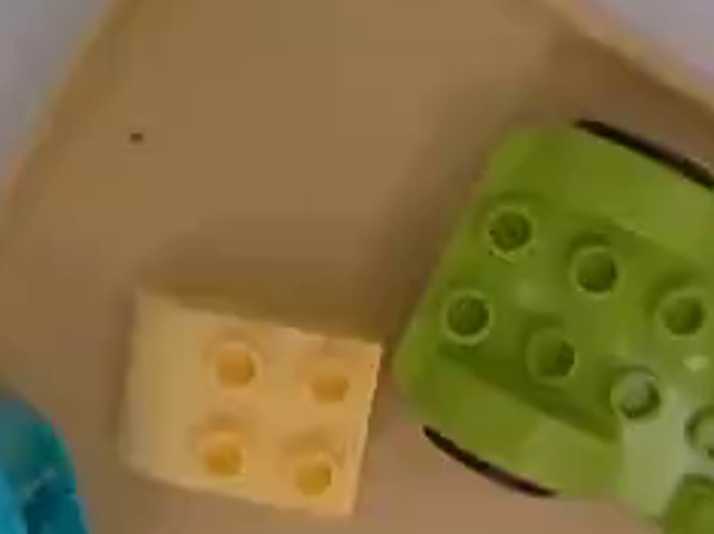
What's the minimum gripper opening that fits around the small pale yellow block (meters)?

0.032 meters

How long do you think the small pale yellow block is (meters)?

0.047 meters

